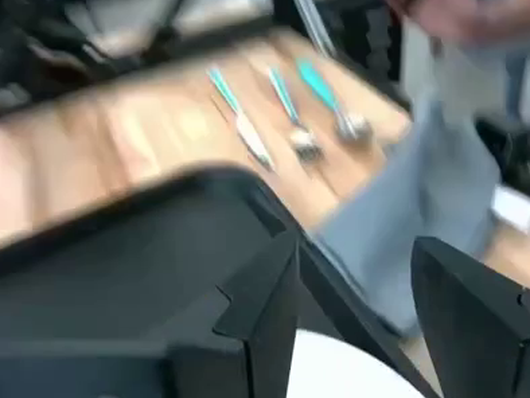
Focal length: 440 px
* **the grey napkin at column 427, row 196 observed depth:** 40.4 cm
* **the grey napkin at column 427, row 196 left/right of gripper:** right
